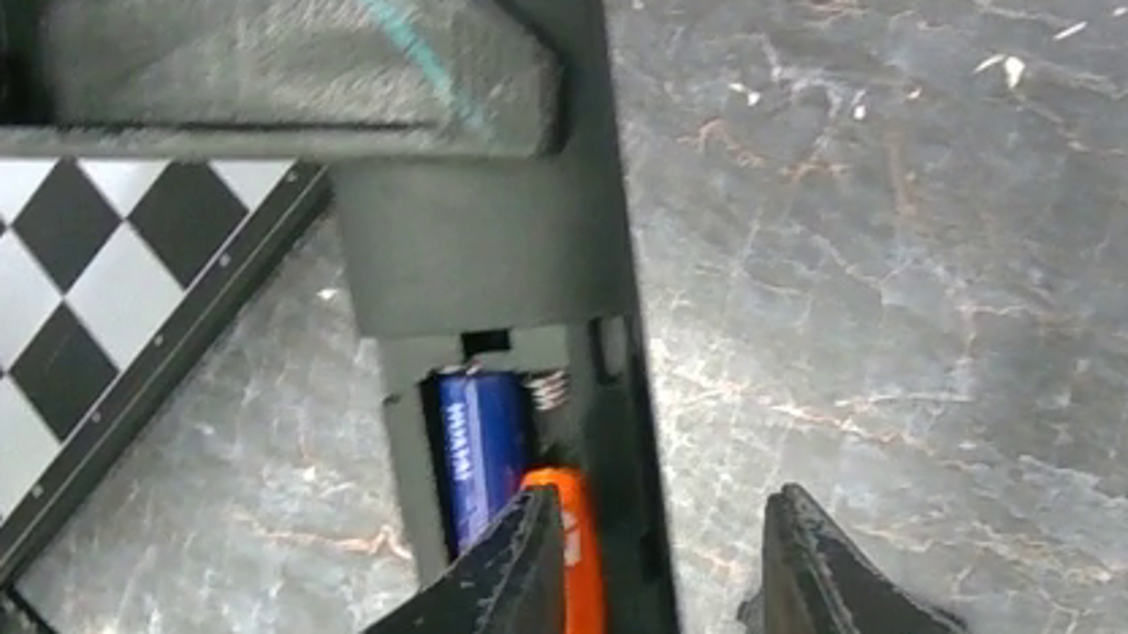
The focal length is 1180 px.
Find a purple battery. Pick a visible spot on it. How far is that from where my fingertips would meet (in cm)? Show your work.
Where the fingertips would meet: pixel (664, 507), depth ≈ 15.0 cm
Purple battery: pixel (478, 396), depth ≈ 15.2 cm
Ahead = object depth − fingertip depth = 15.2 − 15.0 = 0.2 cm
Right of the fingertips ≈ -2.4 cm
Down from the fingertips ≈ -1.4 cm
Total distance = √(ahead² + right² + down²) = √(0.2² + (-2.4)² + (-1.4)²) = 2.8 cm
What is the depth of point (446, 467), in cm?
15.5
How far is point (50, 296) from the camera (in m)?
0.390
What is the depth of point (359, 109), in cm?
14.4
